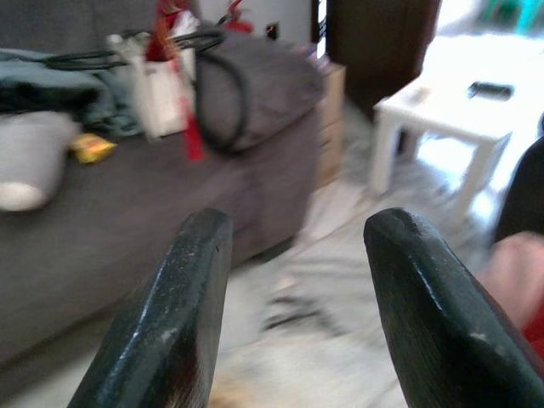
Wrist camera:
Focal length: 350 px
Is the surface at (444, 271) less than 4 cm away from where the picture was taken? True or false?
false
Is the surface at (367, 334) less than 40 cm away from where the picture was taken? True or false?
false
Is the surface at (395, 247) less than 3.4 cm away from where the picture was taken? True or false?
false
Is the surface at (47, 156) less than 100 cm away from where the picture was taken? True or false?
true
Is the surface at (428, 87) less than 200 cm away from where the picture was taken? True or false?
true
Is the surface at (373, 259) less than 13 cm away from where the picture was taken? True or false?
true
